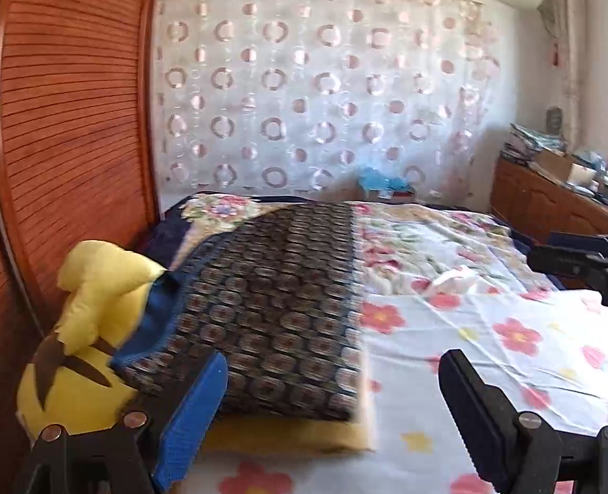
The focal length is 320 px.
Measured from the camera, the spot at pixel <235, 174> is 1930 millimeters away.
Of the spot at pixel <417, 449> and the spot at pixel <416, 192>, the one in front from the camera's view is the spot at pixel <417, 449>.
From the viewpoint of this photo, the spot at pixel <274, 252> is 288 millimeters away.
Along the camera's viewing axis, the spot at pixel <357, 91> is 1720 millimeters out.
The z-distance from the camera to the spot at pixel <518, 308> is 344 millimeters.
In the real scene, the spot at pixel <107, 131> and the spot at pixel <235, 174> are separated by 1158 millimeters, point to point.
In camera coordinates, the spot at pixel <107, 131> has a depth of 788 millimeters.
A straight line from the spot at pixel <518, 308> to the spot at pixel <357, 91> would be 1698 millimeters long.
